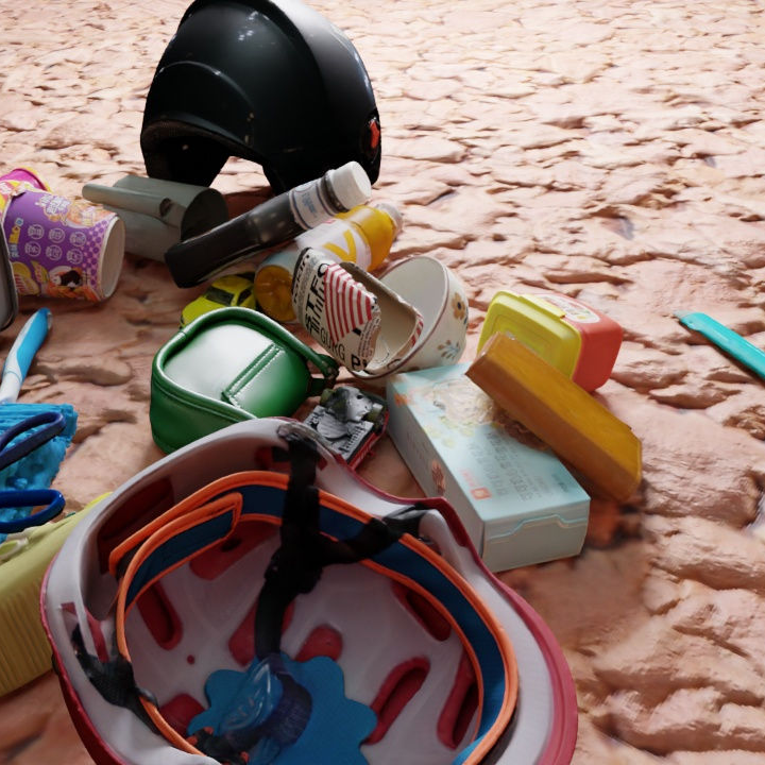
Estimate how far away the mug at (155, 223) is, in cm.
96.8
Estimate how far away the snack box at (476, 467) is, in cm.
67.7
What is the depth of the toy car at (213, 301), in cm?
89.5
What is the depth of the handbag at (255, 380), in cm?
74.5
